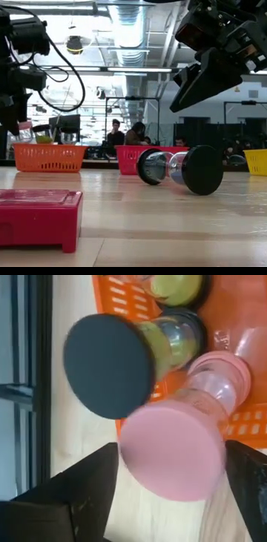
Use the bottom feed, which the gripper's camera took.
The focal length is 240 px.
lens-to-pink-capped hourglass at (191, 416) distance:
89 millimetres.
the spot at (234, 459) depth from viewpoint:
91 millimetres.
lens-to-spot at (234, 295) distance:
162 millimetres.
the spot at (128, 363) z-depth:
102 millimetres.
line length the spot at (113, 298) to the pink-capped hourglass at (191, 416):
115 millimetres.
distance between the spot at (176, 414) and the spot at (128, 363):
30 millimetres.
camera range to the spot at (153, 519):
224 millimetres.
